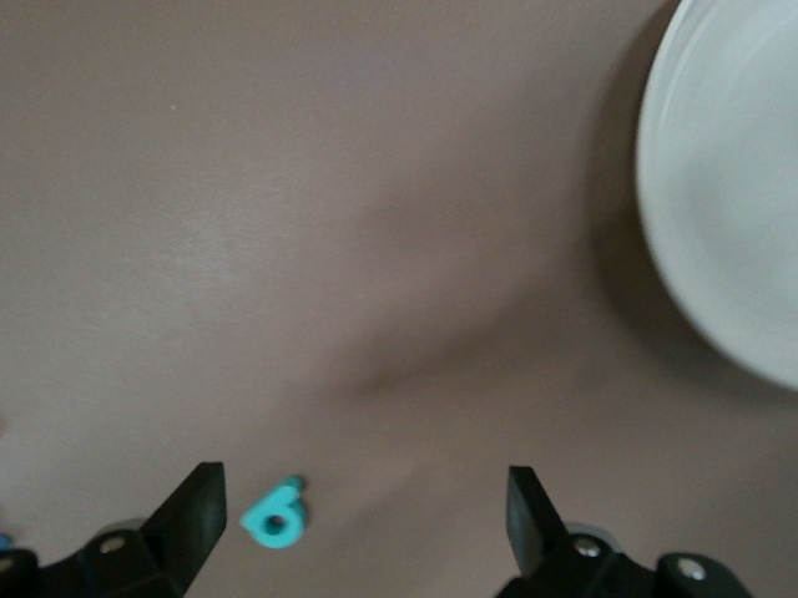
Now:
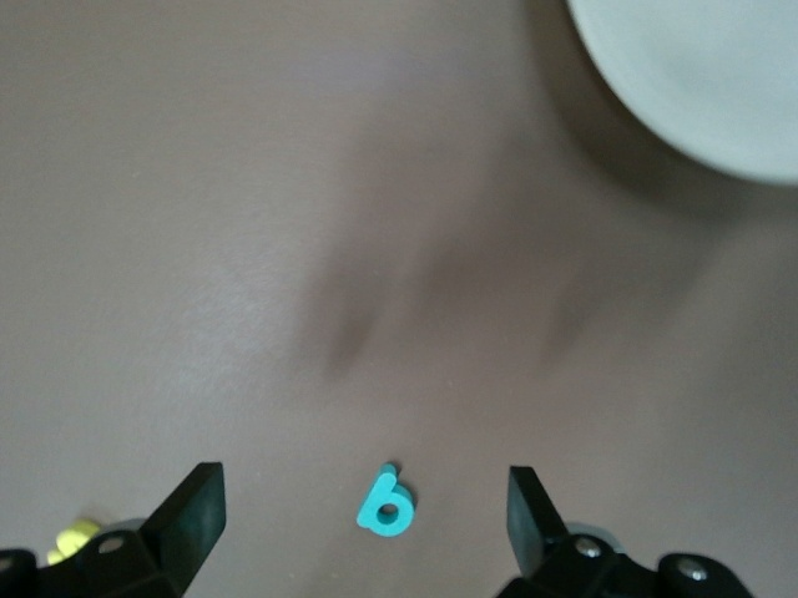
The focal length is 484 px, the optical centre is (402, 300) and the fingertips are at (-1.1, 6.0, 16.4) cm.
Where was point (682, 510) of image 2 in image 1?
out of view
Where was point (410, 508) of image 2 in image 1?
[301, 527]
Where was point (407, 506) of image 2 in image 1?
[298, 524]
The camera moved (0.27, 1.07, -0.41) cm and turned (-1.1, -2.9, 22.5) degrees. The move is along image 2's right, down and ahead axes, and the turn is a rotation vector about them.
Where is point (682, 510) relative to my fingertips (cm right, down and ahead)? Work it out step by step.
In image 1: out of view, so can't triangulate
Depth ≈ 24.1 cm
Right of the camera ≈ 14.1 cm
Down from the camera ≈ 10.6 cm
Offset = (right, down, depth) − fingertips = (14.1, 10.6, 24.1) − (-1.1, 6.0, 16.4) = (15.2, 4.6, 7.7) cm
Between the fingers? no
